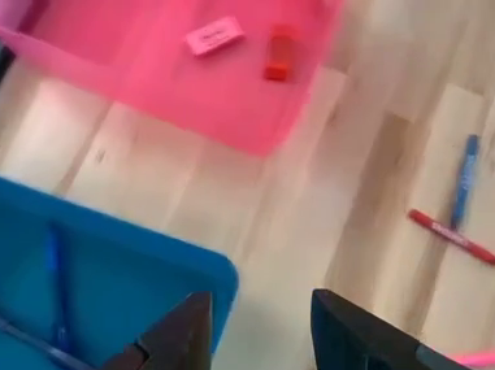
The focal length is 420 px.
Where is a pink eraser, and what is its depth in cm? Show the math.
Position in the image: (220, 33)
Edge pixels: (189, 47), (237, 25)
Size in the image = √((237 - 189)² + (47 - 25)²) = 53 px
Actual size ≈ 4.9 cm
Depth = focal length × actual size / size in the image = 420 × 4.9 / 53 = 38.8 cm
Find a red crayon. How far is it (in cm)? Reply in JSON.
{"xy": [477, 251], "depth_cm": 35.0}
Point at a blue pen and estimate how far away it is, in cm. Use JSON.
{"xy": [470, 151], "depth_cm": 36.6}
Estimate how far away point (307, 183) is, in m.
0.358
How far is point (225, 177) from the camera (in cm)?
35.6
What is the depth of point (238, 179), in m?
0.356
